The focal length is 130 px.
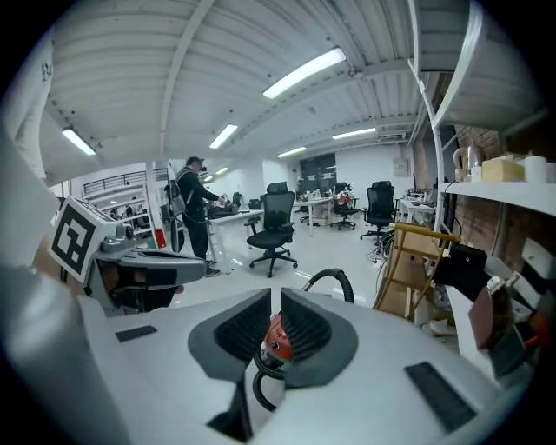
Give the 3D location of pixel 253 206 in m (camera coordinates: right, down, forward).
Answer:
(-0.925, -0.746, 5.054)

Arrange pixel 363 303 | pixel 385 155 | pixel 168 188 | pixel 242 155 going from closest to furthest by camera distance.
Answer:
pixel 363 303 → pixel 168 188 → pixel 385 155 → pixel 242 155

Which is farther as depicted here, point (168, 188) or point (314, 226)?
point (314, 226)

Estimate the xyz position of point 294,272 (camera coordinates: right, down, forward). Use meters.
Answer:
(0.236, 0.616, 1.661)

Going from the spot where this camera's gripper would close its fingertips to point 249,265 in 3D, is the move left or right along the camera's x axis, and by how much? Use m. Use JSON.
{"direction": "left", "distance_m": 0.389}

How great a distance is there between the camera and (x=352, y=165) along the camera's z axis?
4.33m

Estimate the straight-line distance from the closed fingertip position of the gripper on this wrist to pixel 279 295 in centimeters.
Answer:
135.9

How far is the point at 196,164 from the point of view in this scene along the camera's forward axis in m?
1.53

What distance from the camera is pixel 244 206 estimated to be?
18.384 feet

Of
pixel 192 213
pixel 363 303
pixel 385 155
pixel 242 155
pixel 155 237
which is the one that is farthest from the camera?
pixel 242 155

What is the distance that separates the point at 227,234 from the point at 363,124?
5034 mm

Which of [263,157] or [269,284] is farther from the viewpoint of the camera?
[263,157]

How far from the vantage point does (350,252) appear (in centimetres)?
197.2

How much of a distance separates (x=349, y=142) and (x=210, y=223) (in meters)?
5.32

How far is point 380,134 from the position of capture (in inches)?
115.87

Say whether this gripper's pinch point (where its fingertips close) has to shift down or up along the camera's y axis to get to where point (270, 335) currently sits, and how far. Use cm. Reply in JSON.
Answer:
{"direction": "down", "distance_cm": 45.9}

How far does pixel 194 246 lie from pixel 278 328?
1635 mm

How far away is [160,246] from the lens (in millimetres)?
3018

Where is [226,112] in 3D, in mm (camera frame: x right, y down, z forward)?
(-1102, -2465, 2241)

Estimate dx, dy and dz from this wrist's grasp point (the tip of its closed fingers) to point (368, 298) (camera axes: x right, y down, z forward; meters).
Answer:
(0.891, 0.650, 0.912)

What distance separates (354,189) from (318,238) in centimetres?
313.6

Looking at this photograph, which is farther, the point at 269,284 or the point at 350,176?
the point at 350,176

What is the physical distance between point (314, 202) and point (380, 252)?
1612 millimetres

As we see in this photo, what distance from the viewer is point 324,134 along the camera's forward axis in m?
3.59

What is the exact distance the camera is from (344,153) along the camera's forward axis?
14.490ft

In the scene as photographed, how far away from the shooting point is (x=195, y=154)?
3776 millimetres

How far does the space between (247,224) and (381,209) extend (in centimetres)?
260.6
